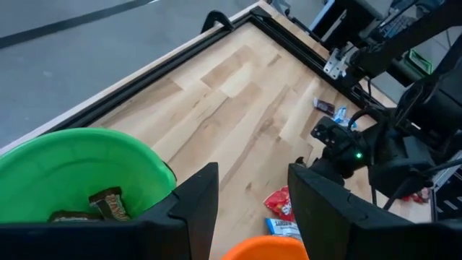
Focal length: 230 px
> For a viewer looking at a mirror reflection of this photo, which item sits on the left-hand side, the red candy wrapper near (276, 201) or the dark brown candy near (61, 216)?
the red candy wrapper
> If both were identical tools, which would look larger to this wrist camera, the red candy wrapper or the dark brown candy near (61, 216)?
the dark brown candy
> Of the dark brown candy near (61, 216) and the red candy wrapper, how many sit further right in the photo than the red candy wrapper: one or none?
none
